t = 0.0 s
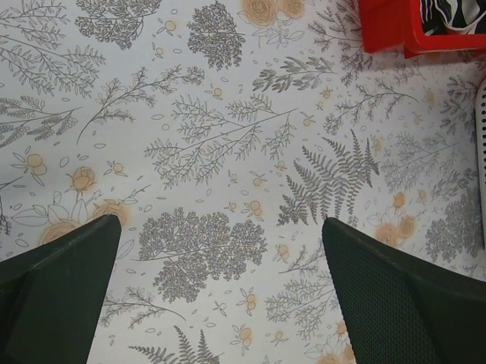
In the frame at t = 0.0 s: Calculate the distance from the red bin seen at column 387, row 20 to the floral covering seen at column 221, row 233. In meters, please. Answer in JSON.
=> {"value_m": 0.281}
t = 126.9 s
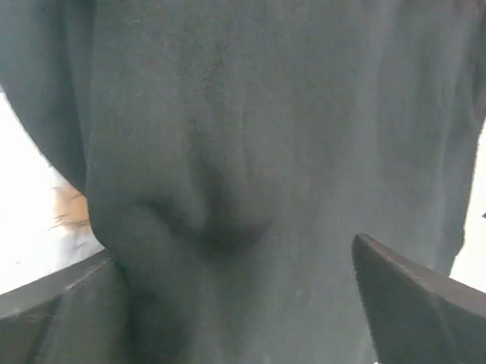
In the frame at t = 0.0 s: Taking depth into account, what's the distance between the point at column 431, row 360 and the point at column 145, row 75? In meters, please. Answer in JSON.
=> {"value_m": 0.285}
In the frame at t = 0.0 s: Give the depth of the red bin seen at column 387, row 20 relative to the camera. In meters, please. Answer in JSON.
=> {"value_m": 0.369}
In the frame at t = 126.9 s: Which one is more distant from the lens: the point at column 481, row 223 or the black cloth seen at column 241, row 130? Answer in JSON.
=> {"value": "point at column 481, row 223"}
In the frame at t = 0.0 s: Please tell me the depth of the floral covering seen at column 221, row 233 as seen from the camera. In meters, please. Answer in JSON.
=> {"value_m": 0.336}
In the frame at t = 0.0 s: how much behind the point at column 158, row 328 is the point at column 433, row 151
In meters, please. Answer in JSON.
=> {"value_m": 0.167}
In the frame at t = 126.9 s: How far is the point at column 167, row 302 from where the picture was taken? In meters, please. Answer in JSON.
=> {"value_m": 0.136}
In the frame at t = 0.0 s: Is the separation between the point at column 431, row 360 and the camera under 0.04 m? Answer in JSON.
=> {"value": false}
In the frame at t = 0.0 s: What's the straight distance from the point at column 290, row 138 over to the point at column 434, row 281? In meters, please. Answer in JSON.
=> {"value_m": 0.296}
